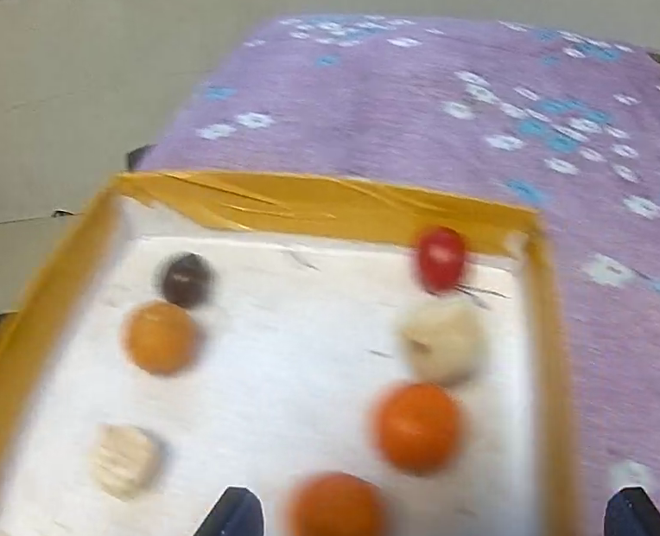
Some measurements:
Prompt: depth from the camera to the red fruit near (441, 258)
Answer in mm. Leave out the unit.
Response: 247

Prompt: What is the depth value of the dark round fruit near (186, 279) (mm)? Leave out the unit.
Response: 250

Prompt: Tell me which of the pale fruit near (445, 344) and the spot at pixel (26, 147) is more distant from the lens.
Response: spot at pixel (26, 147)

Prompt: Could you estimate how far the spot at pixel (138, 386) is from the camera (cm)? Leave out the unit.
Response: 22.6

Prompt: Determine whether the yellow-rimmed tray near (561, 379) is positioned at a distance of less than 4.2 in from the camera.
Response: No

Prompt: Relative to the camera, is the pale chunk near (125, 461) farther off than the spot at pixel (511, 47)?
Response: No

